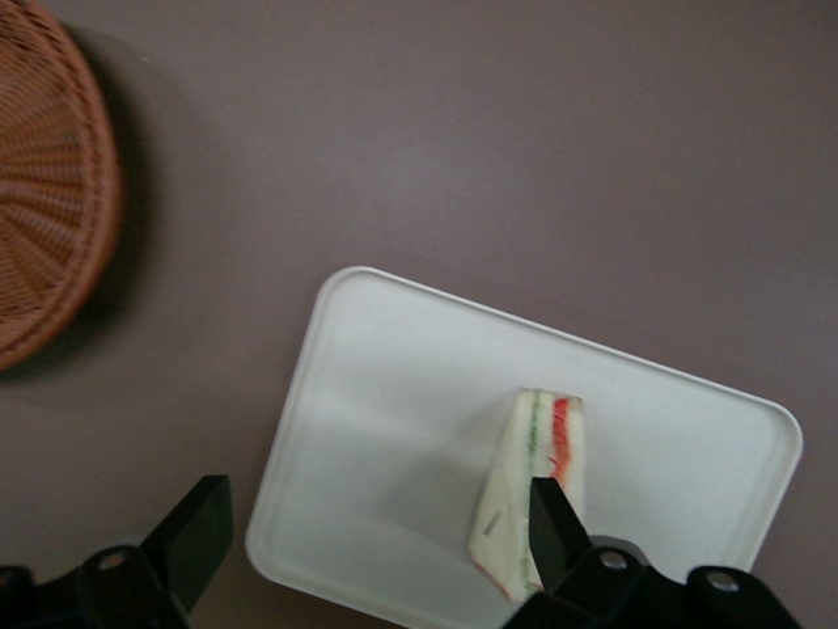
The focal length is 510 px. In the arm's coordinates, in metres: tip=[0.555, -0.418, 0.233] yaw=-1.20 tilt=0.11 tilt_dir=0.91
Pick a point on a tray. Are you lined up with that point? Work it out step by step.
Tray: pixel (411, 370)
Spot straight below the gripper: (421, 367)
Offset right in the picture ~ -0.007 m
Offset up in the picture ~ -0.002 m
Picture right, in the arm's axes = (cos(yaw), sin(yaw)) = (cos(-1.20), sin(-1.20)) = (0.362, -0.932)
Picture up, in the arm's axes = (-sin(yaw), cos(yaw)) = (0.932, 0.362)
Move = offset right * picture right + offset up * picture up = -0.007 * (0.362, -0.932) + (-0.002) * (0.932, 0.362) = (-0.004, 0.006) m
Target = tip + move = (0.555, -0.418) + (-0.004, 0.006) = (0.551, -0.412) m
Distance to move = sqrt((-0.004)**2 + 0.006**2) = 0.007 m
Lined up (within 0.02 m)? 0.007 < 0.02, so yes
